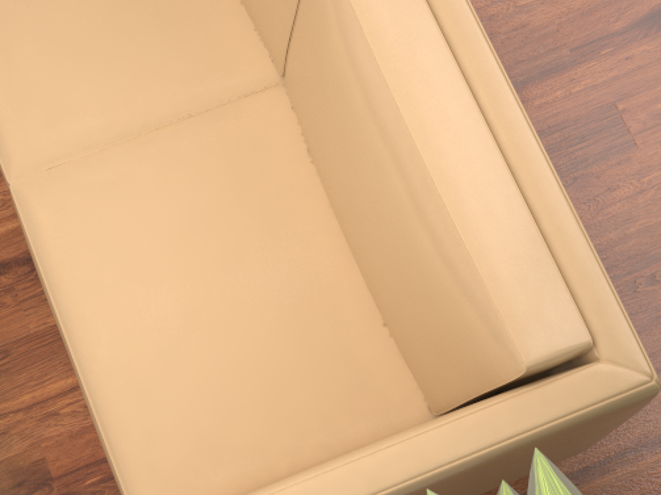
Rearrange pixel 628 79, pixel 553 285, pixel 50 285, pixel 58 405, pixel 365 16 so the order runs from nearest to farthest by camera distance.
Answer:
pixel 553 285 < pixel 365 16 < pixel 50 285 < pixel 58 405 < pixel 628 79

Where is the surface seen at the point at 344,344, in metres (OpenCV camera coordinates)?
(0.03, 0.18, 2.18)

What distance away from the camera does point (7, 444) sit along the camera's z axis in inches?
98.9

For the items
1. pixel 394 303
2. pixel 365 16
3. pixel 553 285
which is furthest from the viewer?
pixel 394 303

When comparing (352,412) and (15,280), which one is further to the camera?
(15,280)

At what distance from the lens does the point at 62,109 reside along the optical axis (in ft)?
7.62

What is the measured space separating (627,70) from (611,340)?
122 cm

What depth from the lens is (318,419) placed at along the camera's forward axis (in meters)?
2.13

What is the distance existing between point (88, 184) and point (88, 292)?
225 millimetres

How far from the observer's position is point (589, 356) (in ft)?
5.92

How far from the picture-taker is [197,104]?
2357mm

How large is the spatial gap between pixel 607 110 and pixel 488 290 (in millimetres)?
1175

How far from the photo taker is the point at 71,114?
7.62 feet

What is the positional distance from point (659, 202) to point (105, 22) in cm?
130

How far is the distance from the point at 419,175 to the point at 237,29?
727 mm

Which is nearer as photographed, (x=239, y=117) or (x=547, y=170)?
(x=547, y=170)

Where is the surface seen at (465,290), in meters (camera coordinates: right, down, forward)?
(0.21, 0.07, 1.81)

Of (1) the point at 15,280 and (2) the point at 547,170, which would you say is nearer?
(2) the point at 547,170

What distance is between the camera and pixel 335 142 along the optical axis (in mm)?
2090

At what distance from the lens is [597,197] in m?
2.73

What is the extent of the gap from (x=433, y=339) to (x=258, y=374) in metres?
0.36

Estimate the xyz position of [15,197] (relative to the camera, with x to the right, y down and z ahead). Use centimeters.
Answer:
(-62, -10, 228)

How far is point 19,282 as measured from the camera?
104 inches
